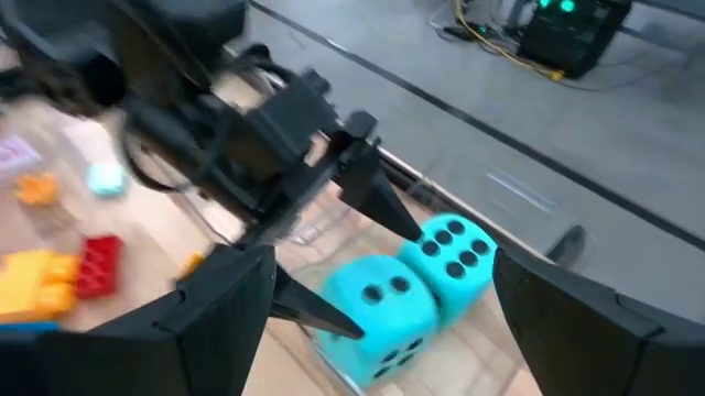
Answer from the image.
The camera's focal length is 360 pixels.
how far sideways is the die at column 448, row 257 from the tool tip
(Unit: m) Use a full sentence.
The off-center distance of the die at column 448, row 257 from the gripper centerline is 0.076 metres right.
How far forward is the die at column 448, row 257, measured from the fingertips along where the gripper points in m? Use a full sentence.
To be level with the die at column 448, row 257, the gripper must still advance 0.189 metres.
